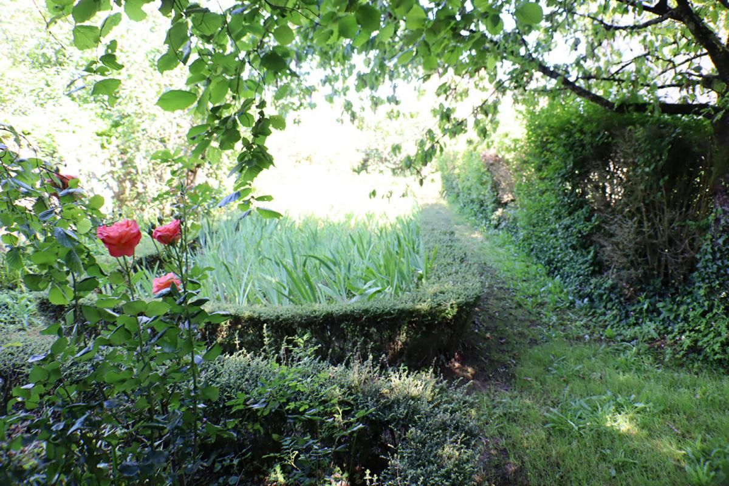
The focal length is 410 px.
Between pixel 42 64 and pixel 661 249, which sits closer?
pixel 661 249

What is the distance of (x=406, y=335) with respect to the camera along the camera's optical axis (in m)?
3.44

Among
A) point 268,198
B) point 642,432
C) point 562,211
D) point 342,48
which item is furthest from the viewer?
point 562,211

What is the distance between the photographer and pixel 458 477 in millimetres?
1617

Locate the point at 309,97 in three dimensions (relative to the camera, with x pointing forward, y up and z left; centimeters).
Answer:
(442, 157, 59)

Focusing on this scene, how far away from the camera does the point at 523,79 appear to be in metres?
3.87

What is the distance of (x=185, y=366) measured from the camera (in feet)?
4.84

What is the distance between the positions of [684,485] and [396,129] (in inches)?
402

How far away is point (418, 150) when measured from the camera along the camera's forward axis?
132 inches

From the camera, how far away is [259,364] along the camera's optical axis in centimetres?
232

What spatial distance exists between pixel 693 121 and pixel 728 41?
0.74 m

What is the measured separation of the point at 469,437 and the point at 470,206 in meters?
11.3

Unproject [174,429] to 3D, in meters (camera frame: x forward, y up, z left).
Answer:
(1.48, -0.67, 0.68)

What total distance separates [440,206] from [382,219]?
8.25 m

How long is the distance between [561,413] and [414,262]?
7.16 feet

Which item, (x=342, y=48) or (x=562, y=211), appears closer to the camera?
(x=342, y=48)

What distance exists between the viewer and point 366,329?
3.38 metres

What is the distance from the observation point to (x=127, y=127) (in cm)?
768

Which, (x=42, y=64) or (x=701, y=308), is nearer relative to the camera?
(x=701, y=308)

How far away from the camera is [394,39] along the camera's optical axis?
366 centimetres

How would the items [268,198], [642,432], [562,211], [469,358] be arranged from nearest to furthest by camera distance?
[268,198]
[642,432]
[469,358]
[562,211]

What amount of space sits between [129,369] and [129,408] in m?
0.20

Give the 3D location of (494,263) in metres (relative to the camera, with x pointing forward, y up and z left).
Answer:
(7.46, -0.37, -2.36)
